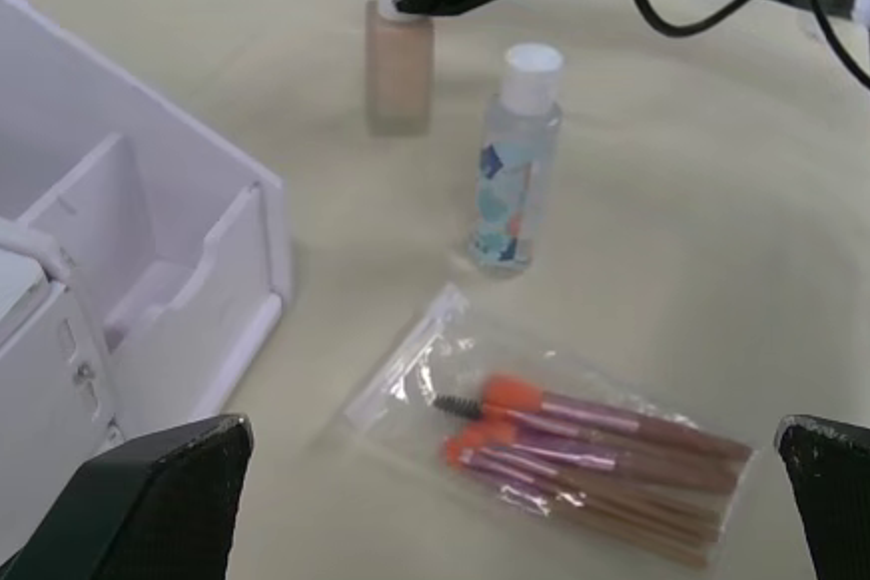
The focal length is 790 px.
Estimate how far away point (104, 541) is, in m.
0.065
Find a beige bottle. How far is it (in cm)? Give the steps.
Position in the image: (400, 38)
Opposite edges: (366, 22), (432, 22)
Size in pixels = 432 - 366 = 66 px
Actual size ~ 3.4 cm
Distance = focal length * actual size / size in pixels = 790 * 3.4 / 66 = 40.7 cm
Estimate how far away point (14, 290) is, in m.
0.188
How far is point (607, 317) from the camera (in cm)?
36.9
